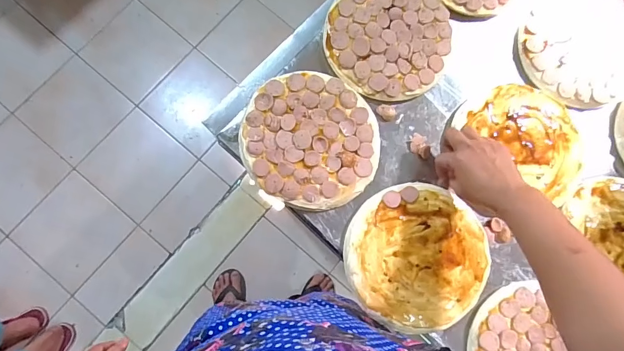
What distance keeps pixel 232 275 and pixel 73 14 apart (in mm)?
1233

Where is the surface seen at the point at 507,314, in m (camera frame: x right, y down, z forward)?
(0.274, 0.195, 0.535)

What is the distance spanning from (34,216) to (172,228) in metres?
0.480

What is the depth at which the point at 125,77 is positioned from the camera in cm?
147.1

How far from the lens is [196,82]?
1484mm

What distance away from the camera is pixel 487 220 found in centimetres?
57.8

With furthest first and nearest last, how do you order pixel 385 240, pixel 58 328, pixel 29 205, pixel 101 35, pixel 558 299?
pixel 101 35 > pixel 29 205 > pixel 58 328 > pixel 385 240 > pixel 558 299

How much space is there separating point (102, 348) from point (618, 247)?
782 mm

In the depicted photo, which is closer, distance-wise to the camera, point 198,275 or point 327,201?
point 327,201

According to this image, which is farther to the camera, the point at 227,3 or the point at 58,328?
the point at 227,3

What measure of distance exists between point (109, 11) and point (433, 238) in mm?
1611

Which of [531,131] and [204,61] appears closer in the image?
[531,131]

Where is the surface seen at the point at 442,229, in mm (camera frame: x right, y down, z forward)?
(187, 78, 548)

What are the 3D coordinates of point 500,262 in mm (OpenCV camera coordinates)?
(284, 132, 576)

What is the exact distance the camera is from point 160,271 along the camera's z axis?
1.325 metres

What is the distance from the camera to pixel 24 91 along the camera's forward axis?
1.449 metres

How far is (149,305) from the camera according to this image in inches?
50.86

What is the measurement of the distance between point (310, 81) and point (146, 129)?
1041 mm

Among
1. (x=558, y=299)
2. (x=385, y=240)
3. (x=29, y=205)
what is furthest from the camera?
(x=29, y=205)

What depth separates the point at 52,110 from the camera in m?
1.448

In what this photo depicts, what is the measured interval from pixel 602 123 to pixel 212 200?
1.129 metres

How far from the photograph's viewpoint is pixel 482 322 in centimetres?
53.5

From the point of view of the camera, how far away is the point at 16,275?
4.128 ft
